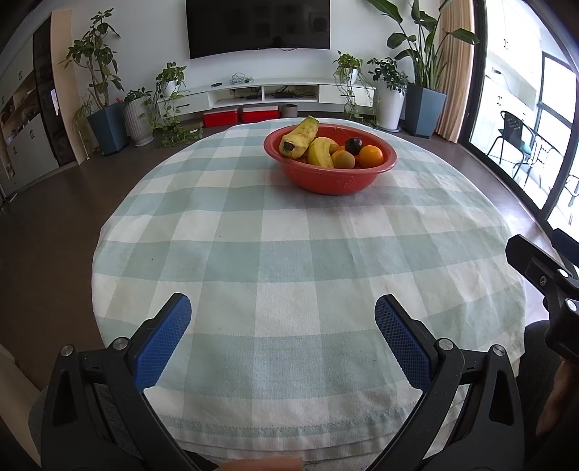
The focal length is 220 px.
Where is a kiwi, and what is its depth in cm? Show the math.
Pixel: (342, 159)
Edges: (331, 158), (355, 160)
Span in pixels = √((355 − 331)² + (160 − 158)²) = 24 px
Real span ≈ 3.3 cm
Distance = focal length × real span / span in pixels = 220 × 3.3 / 24 = 30.2 cm
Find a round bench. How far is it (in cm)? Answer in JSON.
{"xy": [289, 289], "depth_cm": 20.4}
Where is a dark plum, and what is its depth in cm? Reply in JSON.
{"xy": [353, 145], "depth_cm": 30.5}
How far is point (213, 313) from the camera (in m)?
0.185
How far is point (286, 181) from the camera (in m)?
0.334
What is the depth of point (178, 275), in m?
0.215
